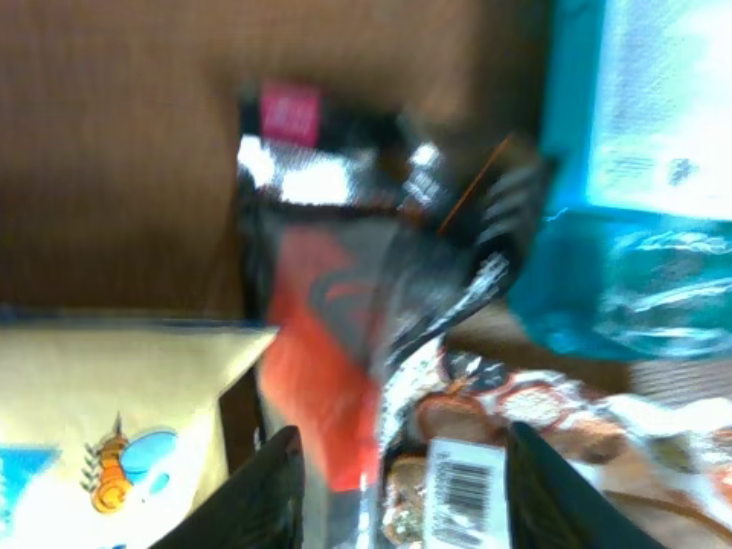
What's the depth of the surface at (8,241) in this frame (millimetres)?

132 millimetres

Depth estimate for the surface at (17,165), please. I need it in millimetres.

130 millimetres

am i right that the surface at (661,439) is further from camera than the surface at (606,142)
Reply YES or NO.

YES

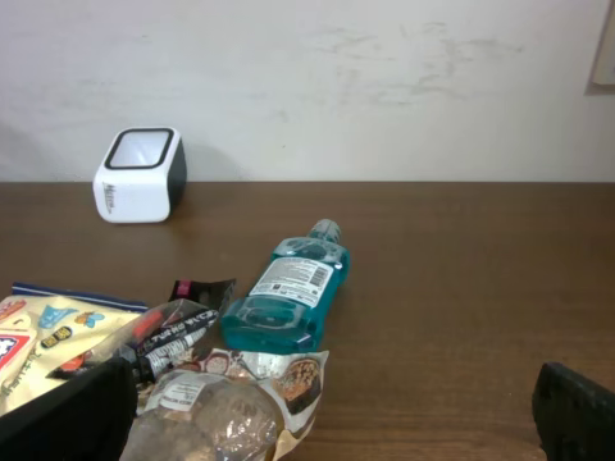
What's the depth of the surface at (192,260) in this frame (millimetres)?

457 millimetres

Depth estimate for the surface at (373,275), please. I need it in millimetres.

418 millimetres

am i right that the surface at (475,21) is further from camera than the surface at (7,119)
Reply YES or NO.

NO

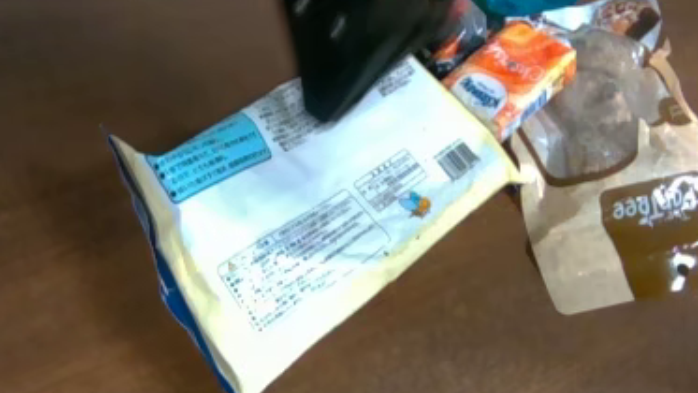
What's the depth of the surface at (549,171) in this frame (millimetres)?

374 millimetres

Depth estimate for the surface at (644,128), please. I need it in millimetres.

381 millimetres

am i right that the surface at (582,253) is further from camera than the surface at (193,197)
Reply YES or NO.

YES

